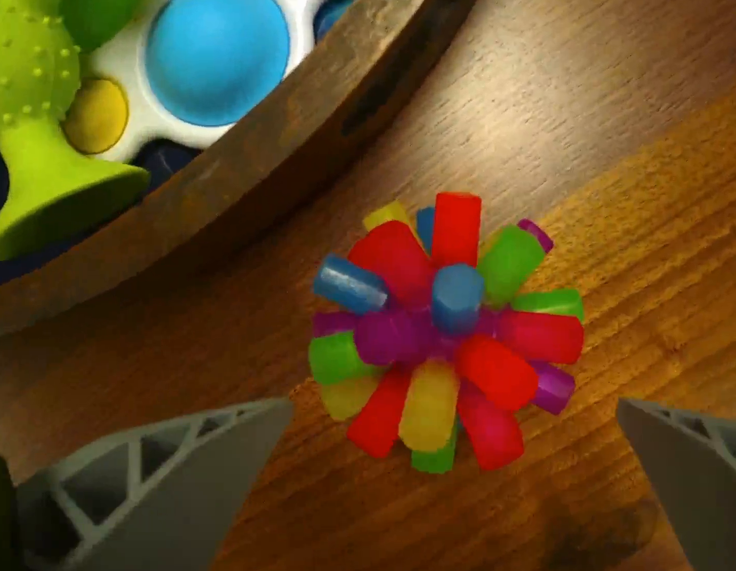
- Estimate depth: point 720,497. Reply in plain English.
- I'd estimate 68 millimeters.
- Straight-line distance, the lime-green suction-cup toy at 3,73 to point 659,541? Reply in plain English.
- My estimate is 260 millimeters.
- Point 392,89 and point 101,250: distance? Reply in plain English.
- Roughly 91 millimeters in a straight line.
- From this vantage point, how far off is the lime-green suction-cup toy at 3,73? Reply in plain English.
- Somewhere near 124 millimeters.
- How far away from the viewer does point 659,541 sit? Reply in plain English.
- About 167 millimeters.
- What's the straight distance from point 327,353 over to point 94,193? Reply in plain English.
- Looks like 85 millimeters.
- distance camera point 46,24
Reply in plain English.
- 131 millimeters, roughly.
